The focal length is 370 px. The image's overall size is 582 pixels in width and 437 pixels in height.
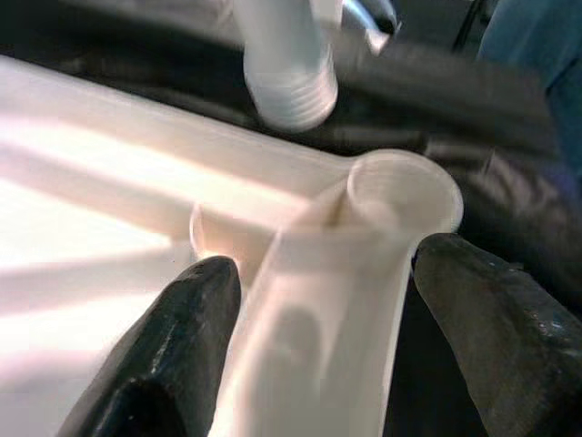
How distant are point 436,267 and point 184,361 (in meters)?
0.055

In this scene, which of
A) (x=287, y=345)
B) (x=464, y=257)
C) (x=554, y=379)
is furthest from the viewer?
(x=287, y=345)

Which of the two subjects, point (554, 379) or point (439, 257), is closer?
point (554, 379)

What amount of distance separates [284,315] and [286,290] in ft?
0.037

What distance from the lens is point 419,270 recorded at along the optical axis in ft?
0.293

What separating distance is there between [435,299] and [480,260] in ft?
0.047

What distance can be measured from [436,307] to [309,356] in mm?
83

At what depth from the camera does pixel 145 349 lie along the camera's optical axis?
0.190 feet

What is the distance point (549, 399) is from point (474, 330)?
0.84 inches

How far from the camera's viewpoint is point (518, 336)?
66 mm

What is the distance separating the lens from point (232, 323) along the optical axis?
0.092 metres

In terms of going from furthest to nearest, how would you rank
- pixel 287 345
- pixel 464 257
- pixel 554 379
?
1. pixel 287 345
2. pixel 464 257
3. pixel 554 379

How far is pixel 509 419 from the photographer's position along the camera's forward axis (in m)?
0.065

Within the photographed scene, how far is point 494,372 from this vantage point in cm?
6.9

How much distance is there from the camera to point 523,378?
0.206ft

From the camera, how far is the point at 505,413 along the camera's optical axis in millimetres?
66

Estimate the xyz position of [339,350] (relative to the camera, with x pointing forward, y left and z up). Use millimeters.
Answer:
(153, -18, -55)

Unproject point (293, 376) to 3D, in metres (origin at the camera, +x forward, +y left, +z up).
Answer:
(0.158, 0.002, -0.068)

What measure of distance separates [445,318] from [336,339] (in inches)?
3.21

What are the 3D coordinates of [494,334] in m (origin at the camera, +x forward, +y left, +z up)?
(0.071, -0.039, -0.023)

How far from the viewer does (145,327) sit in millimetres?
62

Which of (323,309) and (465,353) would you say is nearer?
(465,353)
